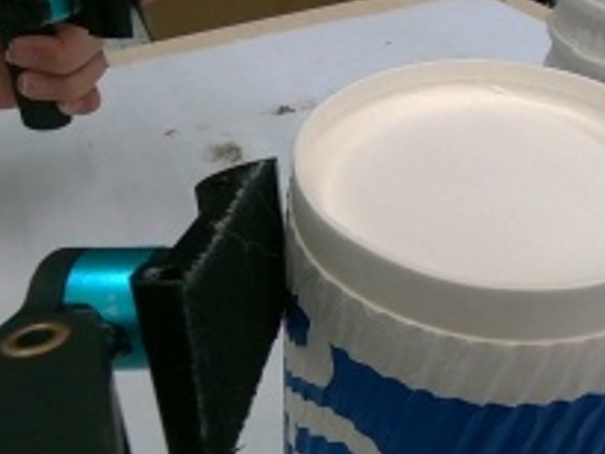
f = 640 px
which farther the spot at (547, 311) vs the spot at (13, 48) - The spot at (13, 48)
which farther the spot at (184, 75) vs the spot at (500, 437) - The spot at (184, 75)
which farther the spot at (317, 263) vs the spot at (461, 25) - The spot at (461, 25)
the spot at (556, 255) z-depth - 7.8 cm
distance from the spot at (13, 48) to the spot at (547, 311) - 31.9 cm
